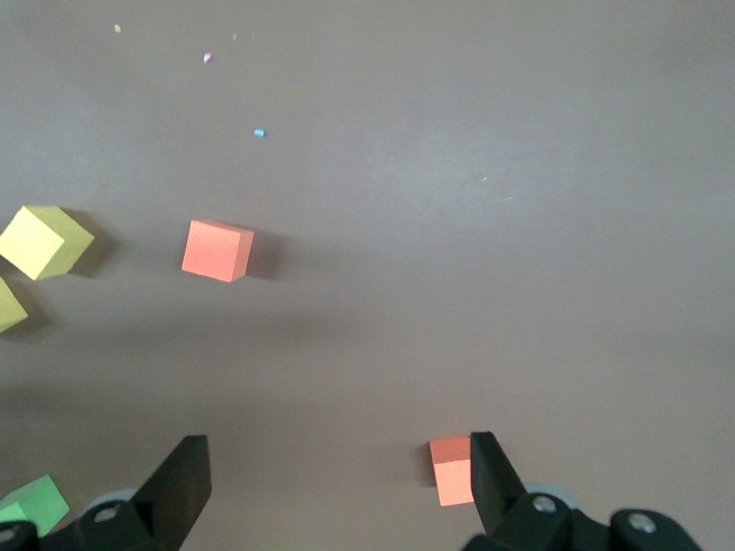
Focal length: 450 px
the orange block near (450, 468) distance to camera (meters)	0.563
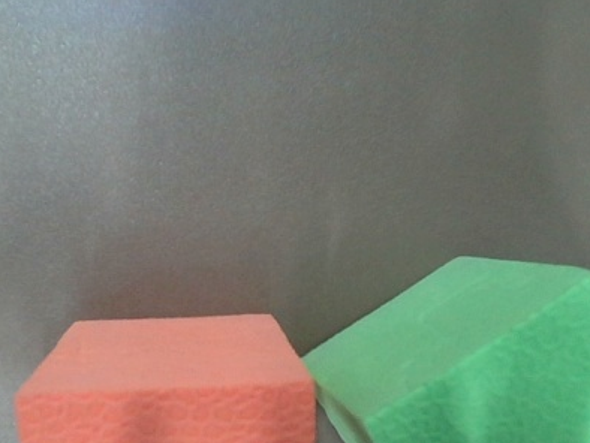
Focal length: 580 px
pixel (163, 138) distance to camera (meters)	0.165
